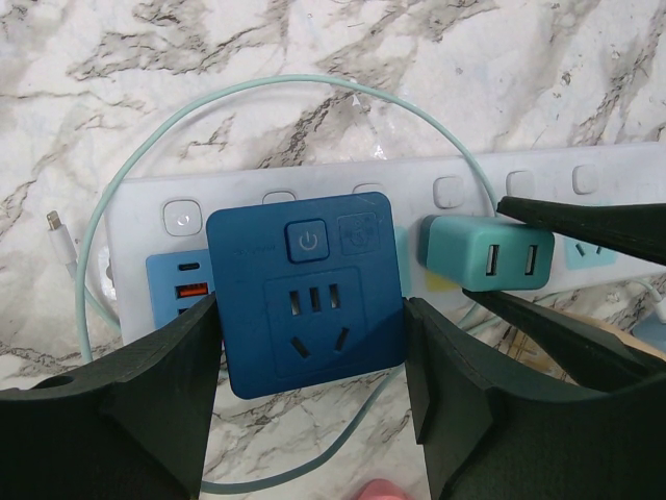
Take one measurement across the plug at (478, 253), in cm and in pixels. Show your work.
True span: about 5.9 cm
Opposite edges: (418, 251), (551, 256)
Apparent span = sqrt((551 - 418)^2 + (256 - 251)^2) = 133 px
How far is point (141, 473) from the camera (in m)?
0.078
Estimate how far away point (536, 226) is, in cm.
15.4
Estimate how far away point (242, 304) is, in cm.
12.3
